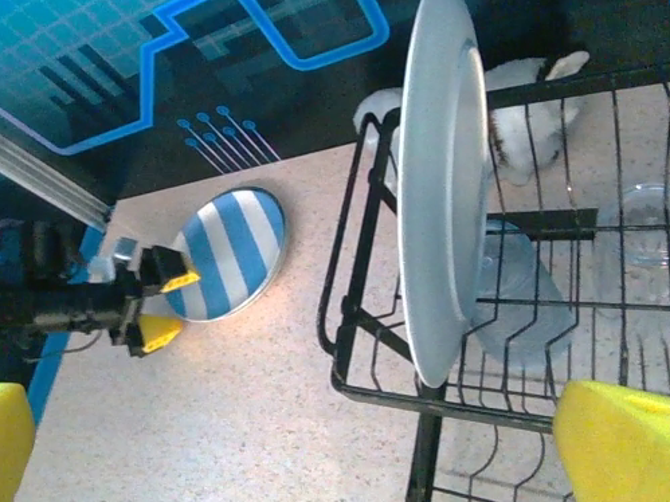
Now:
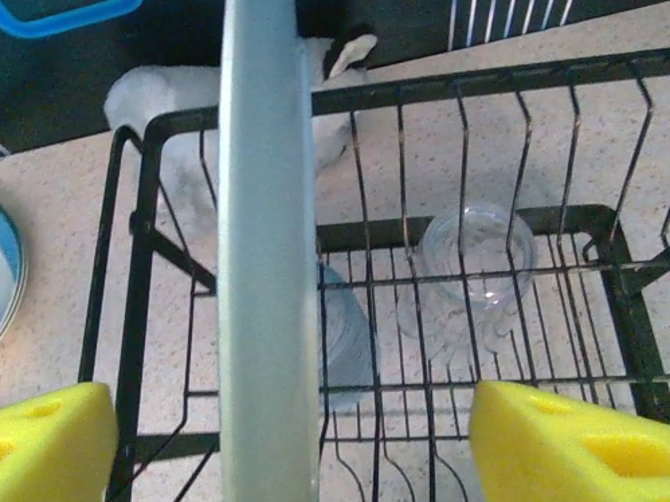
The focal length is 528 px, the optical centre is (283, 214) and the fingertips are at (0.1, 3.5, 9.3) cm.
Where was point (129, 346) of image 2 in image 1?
[360, 250]
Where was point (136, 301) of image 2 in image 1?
[368, 226]
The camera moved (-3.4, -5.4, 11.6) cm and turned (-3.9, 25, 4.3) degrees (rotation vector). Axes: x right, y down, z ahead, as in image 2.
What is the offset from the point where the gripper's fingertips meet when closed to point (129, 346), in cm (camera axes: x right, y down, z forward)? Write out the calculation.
In image 1: (360, 250)
Lens distortion: small
With the camera's turn undone = (360, 250) rotated by (3.9, -25, -4.3) degrees = (126, 217)
Disparity in y = 217 - 346 = -129 px
Pixels from centre = 217 - 214 = 3 px
Depth = (focal length × move down - pixels from centre × move ahead) / disparity = (528 × (-5.4) - 3 × 11.6) / (-129) = (-2851.2 - 34.8) / (-129) = -2886 / (-129) = 22.4 cm
Right of the camera = (x - centre x) × depth / focal length = (129 - 283) × 22.4 / 528 = -6.5 cm
Down from the camera = (y - centre y) × depth / focal length = (346 - 214) × 22.4 / 528 = 5.6 cm
From the fingertips = (right, down, depth) - fingertips = (-6.5, 5.6, 22.4) - (0.1, 3.5, 9.3) = (-6.6, 2.1, 13.1) cm
Between the fingers? no
